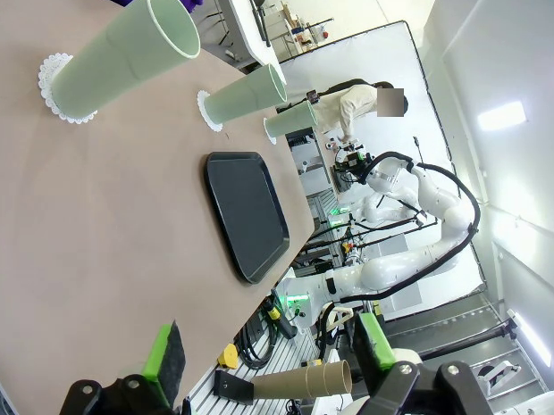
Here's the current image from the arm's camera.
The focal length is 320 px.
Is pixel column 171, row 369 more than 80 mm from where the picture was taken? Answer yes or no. yes
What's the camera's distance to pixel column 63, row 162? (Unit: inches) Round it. 11 in
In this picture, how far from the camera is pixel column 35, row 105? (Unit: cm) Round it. 25 cm
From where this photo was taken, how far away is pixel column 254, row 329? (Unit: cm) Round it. 84 cm
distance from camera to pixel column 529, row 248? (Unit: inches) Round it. 123 in
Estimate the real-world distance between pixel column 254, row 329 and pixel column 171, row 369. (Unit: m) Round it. 0.79 m
